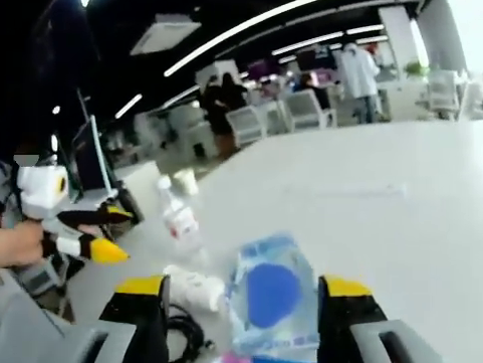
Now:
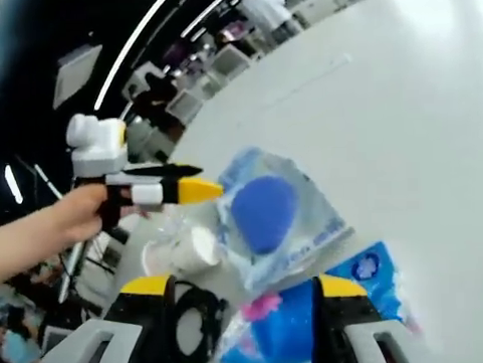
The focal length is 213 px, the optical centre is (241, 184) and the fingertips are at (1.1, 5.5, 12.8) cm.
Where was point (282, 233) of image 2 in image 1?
[277, 319]
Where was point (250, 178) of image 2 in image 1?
[274, 260]
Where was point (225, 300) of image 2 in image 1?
[212, 342]
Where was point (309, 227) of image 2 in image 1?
[298, 328]
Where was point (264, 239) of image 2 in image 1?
[261, 316]
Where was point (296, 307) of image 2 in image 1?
out of view
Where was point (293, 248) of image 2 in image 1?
[280, 336]
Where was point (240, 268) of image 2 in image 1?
[234, 326]
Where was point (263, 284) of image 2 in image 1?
[249, 350]
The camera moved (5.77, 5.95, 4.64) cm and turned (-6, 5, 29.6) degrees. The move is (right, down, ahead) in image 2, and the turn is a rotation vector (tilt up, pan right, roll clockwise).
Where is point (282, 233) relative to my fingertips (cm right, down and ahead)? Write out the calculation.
In image 1: (277, 319)
Lens distortion: too large to triangulate
Depth ≈ 19.8 cm
Right of the camera ≈ 4.0 cm
Down from the camera ≈ 4.8 cm
Offset = (right, down, depth) - fingertips = (4.0, 4.8, 19.8) - (1.1, 5.5, 12.8) = (2.9, -0.7, 7.0) cm
If I closed now, would that point be between the fingertips? no
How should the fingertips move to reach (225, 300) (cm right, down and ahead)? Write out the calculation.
In image 1: (212, 342)
Lens distortion: too large to triangulate
Depth ≈ 19.0 cm
Right of the camera ≈ -1.6 cm
Down from the camera ≈ 11.6 cm
Offset = (right, down, depth) - fingertips = (-1.6, 11.6, 19.0) - (1.1, 5.5, 12.8) = (-2.7, 6.1, 6.2) cm
If I closed now, would that point be between the fingertips? no
